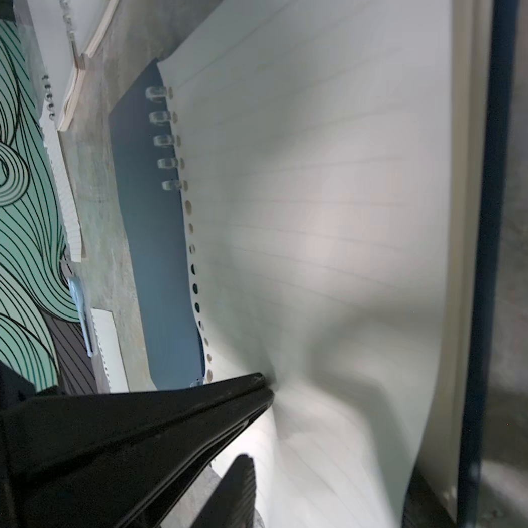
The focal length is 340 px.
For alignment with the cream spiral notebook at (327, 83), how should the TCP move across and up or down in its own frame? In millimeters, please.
right by 3 mm / up by 91 mm
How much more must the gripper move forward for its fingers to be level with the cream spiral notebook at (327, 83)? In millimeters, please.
32 mm
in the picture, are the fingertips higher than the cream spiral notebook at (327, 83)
no
